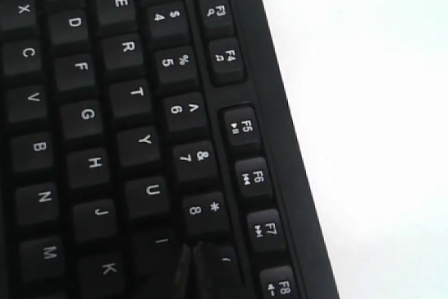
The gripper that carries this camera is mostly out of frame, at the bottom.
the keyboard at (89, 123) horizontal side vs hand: left
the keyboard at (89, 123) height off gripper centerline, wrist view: up 4.1 cm
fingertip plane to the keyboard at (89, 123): 4.6 cm
